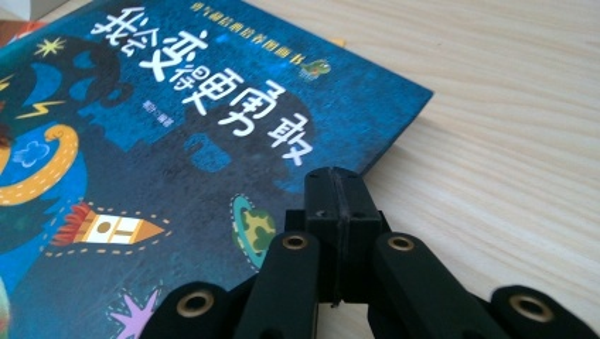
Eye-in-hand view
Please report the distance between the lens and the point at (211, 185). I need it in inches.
about 4.4 inches
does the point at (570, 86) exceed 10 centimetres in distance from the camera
yes
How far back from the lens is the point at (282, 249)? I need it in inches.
about 2.7 inches
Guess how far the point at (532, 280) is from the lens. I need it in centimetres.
about 12.8 centimetres
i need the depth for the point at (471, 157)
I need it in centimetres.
about 16.0 centimetres
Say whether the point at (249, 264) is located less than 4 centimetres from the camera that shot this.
no
